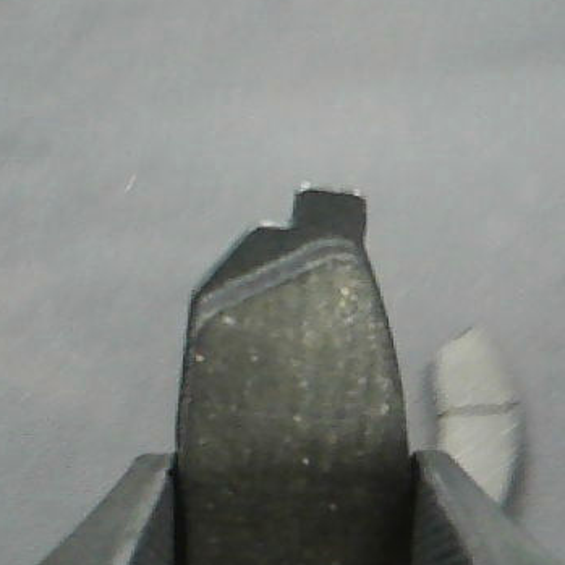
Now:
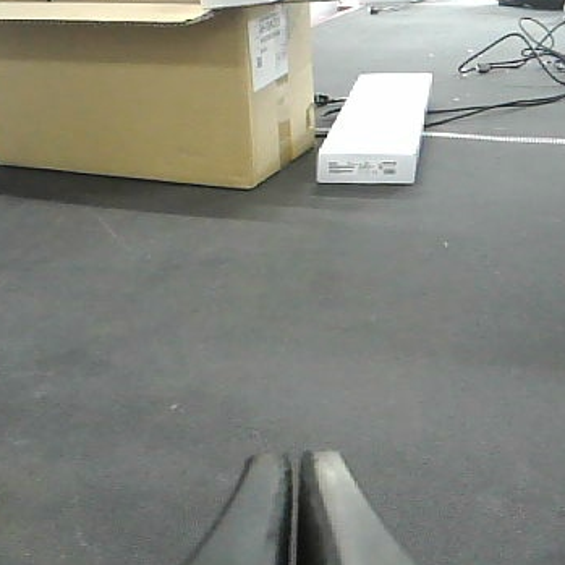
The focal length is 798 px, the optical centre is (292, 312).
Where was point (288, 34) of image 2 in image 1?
out of view
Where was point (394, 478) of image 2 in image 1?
[388, 220]
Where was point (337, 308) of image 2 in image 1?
[294, 33]
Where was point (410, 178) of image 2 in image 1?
out of view
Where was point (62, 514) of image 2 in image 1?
[34, 324]
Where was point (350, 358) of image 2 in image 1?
[318, 91]
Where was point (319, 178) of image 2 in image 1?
out of view
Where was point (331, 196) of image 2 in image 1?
out of view
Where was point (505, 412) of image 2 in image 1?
[502, 121]
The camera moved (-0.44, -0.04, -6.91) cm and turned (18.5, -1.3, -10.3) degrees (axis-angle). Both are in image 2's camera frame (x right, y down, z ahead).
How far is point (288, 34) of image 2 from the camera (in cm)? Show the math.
In image 1: out of view, so can't triangulate
Estimated depth: about 116.5 cm
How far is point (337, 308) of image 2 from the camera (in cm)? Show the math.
In image 1: (294, 33)
Lens distortion: small
With the camera's turn undone = (294, 33) rotated by (-18.5, 1.3, 10.3) degrees = (336, 306)
Disparity in y = 306 - 308 = -2 px, too small to triangulate
Estimated depth: about 79.3 cm
